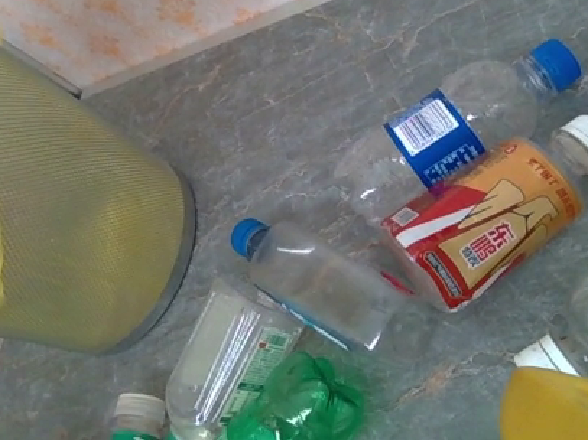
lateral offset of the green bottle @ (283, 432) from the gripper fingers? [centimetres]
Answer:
Maybe 3.9 centimeters right.
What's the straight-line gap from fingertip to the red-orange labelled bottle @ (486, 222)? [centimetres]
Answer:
I'd put it at 25.0 centimeters.
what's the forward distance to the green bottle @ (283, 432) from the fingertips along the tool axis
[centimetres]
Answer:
16.3 centimeters in the pointing direction.
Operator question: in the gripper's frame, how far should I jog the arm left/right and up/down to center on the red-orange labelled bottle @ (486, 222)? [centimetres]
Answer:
It's 14.3 centimeters right and 7.8 centimeters down in the gripper's frame.
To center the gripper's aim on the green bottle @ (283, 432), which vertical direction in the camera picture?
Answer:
I'd say down.
